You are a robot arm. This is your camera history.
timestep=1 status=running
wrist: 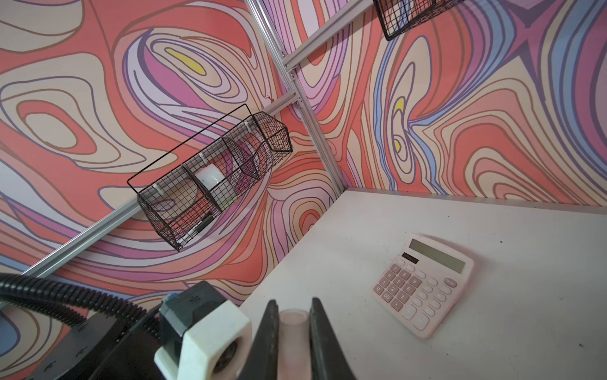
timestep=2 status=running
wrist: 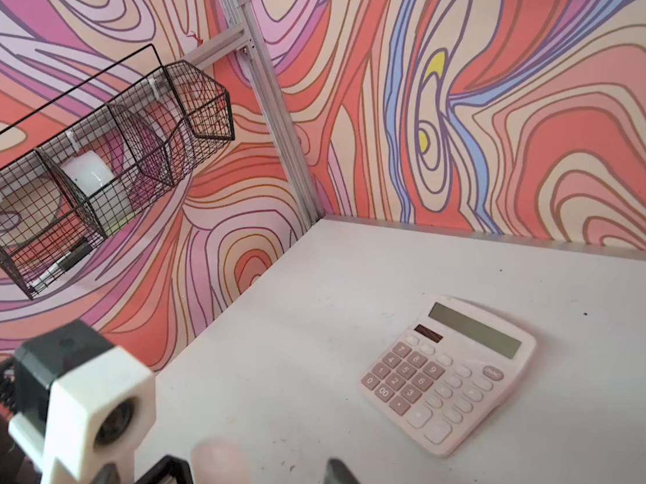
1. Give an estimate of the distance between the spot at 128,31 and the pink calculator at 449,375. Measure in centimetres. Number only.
63.2
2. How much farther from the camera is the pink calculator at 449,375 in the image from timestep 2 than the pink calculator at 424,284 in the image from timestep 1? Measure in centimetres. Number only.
8.1
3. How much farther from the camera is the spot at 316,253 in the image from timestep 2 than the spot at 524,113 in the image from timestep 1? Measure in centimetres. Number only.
38.4
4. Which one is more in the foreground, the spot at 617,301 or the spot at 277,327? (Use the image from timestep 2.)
spot at 617,301
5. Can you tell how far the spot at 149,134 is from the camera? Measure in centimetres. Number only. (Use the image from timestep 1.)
53.0
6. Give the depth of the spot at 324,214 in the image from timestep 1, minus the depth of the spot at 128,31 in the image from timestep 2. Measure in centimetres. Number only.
18.1
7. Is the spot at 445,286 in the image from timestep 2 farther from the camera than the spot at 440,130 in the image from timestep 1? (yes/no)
Yes.
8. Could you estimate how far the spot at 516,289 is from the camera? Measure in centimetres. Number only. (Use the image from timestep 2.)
55.2
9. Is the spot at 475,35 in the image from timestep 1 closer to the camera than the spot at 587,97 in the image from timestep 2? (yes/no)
Yes.
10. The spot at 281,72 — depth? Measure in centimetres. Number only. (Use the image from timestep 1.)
69.8
